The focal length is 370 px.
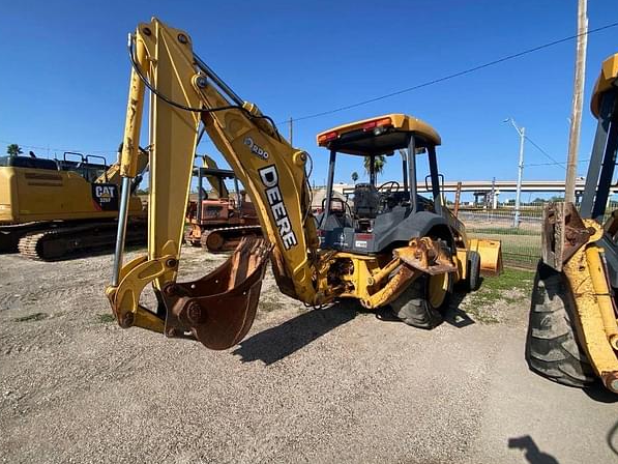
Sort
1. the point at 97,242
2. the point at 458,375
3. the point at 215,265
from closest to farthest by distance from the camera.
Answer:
the point at 458,375 < the point at 215,265 < the point at 97,242

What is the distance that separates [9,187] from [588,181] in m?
10.9

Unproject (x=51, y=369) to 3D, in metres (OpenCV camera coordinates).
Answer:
(-2.38, 1.26, 3.48)

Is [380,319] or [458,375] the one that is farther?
[380,319]

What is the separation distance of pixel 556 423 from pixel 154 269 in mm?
3177

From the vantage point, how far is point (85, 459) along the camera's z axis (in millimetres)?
2318

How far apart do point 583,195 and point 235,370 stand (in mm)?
3305

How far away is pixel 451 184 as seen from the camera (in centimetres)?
5625

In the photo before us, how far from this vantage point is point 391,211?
4639mm

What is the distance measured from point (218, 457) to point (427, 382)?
183cm

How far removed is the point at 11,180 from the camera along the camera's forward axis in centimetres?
874

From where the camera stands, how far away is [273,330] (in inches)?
174

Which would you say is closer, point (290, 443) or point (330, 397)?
point (290, 443)

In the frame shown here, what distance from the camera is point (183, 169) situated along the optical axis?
9.86 ft

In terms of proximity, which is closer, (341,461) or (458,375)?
(341,461)

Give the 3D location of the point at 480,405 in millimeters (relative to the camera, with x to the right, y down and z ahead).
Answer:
(1354, 1363, 2894)

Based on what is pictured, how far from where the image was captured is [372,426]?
2.66 metres

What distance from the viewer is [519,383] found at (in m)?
3.20

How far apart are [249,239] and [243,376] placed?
1.29 m

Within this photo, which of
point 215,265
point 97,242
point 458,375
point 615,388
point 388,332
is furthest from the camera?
point 97,242

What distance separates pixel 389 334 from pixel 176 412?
2456 mm

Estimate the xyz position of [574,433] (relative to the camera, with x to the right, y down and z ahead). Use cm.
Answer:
(183, 139, 252)

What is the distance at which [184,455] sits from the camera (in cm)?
237
